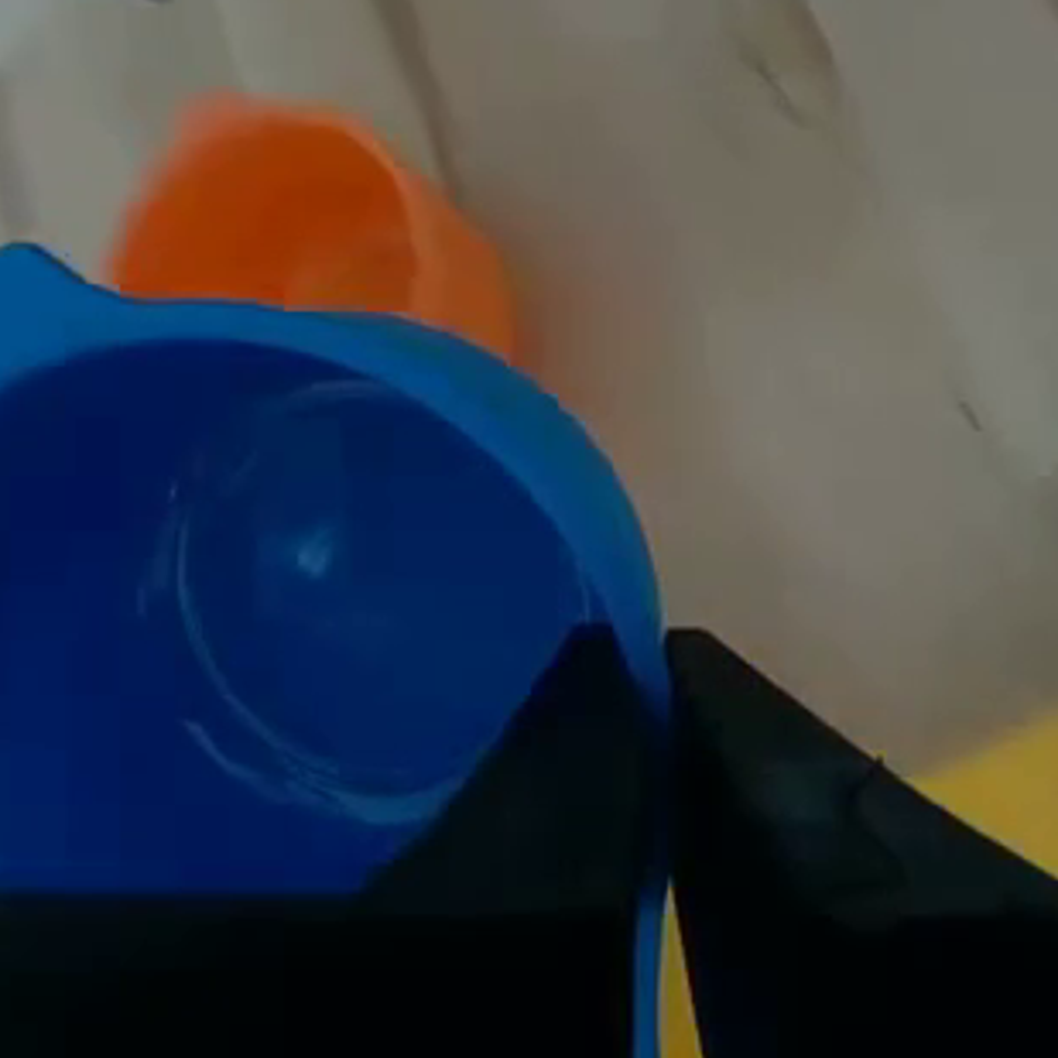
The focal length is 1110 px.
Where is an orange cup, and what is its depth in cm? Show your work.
Location: (279, 217)
Edges: (148, 189), (492, 249)
Apparent span = √((492 - 148)² + (249 - 189)²) = 349 px
Actual span ≈ 7.4 cm
Distance from the camera = focal length · actual span / apparent span = 1110 · 7.4 / 349 = 23.5 cm
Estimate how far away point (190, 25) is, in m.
0.299
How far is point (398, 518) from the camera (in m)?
0.130
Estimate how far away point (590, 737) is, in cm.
8.0
